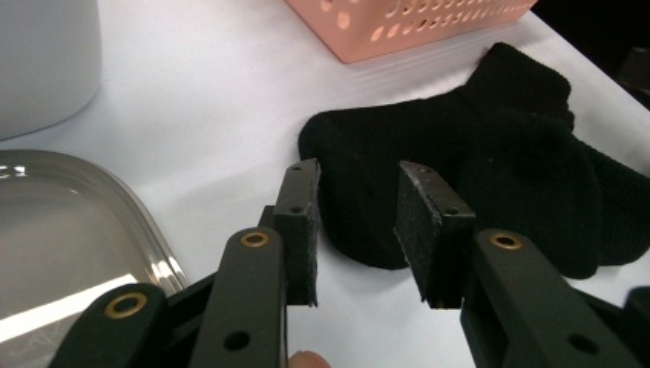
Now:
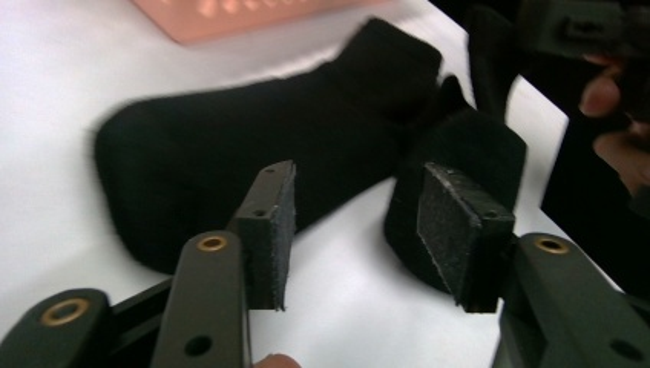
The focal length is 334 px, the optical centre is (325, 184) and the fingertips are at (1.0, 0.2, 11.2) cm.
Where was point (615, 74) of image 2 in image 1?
out of view
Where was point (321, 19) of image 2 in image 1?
[452, 43]
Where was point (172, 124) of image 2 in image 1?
[351, 137]
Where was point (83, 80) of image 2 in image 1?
[278, 93]
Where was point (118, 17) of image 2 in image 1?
[299, 39]
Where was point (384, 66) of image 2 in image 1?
[513, 93]
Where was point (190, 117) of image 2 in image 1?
[362, 131]
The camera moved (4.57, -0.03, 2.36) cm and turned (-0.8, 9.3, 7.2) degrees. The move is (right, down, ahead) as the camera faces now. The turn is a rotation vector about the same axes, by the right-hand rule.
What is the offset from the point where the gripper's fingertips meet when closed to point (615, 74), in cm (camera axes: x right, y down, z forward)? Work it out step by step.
In image 1: out of view, so can't triangulate
Depth ≈ 17.8 cm
Right of the camera ≈ 15.7 cm
Down from the camera ≈ -5.9 cm
Offset = (right, down, depth) - fingertips = (15.7, -5.9, 17.8) - (1.0, 0.2, 11.2) = (14.7, -6.1, 6.6) cm
Would the fingertips close on that exact spot? no
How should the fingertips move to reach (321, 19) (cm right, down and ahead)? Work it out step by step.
In image 1: (452, 43)
Lens distortion: small
With the camera's turn undone = (452, 43) rotated by (0.8, -9.3, -7.2) degrees = (376, 33)
Disparity in x = 376 - 321 = 55 px
Pixels from centre = 376 - 325 = 51 px
Depth = (focal length × move right - pixels from centre × move ahead) / disparity = (334 × 4.57 - 51 × 2.36) / 55 = (1526.38 - 120.36) / 55 = 1406.02 / 55 = 25.6 cm
Right of the camera = (x - centre x) × depth / focal length = (321 - 325) × 25.6 / 334 = -0.3 cm
Down from the camera = (y - centre y) × depth / focal length = (19 - 184) × 25.6 / 334 = -12.6 cm
Offset = (right, down, depth) - fingertips = (-0.3, -12.6, 25.6) - (1.0, 0.2, 11.2) = (-1.3, -12.8, 14.4) cm
Would the fingertips close on that exact spot? no
